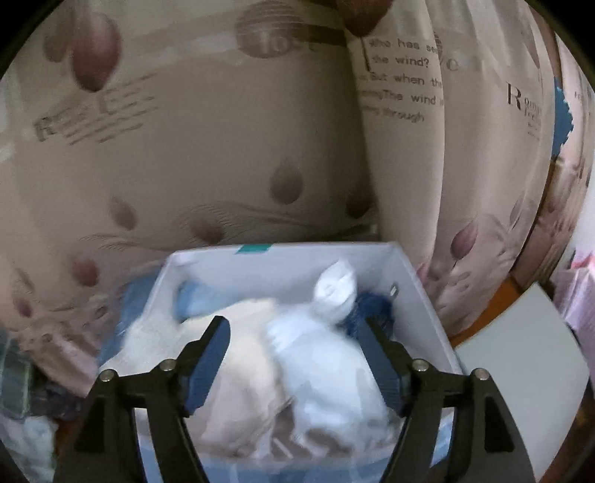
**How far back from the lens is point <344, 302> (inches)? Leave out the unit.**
10.1

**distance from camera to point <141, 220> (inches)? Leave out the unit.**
13.2

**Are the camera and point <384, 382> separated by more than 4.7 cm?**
yes

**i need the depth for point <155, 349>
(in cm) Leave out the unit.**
13.8

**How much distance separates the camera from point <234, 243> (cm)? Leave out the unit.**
42.2

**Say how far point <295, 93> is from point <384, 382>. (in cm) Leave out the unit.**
29.1

